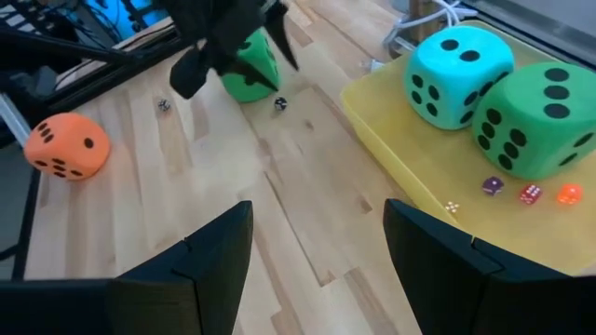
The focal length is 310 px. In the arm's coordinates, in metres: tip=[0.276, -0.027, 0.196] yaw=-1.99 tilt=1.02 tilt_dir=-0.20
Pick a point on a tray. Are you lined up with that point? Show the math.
Tray: at (514, 220)
Spot straight below the gripper: (386, 318)
Gap right in the image ≈ 0.131 m
Gap up in the image ≈ 0.078 m
Image right, in the arm's axes = (cos(yaw), sin(yaw)) = (cos(-1.99), sin(-1.99)) = (-0.407, -0.913)
Image up, in the arm's axes = (-sin(yaw), cos(yaw)) = (0.913, -0.407)
Move = gap right * image right + gap up * image up = 0.131 * (-0.407, -0.913) + 0.078 * (0.913, -0.407) = (0.018, -0.151) m
Target = tip + move = (0.276, -0.027) + (0.018, -0.151) = (0.294, -0.178) m
Distance to move = sqrt(0.018^2 + (-0.151)^2) = 0.152 m
Lined up (within 0.02 m)? 0.152 >= 0.02, so no
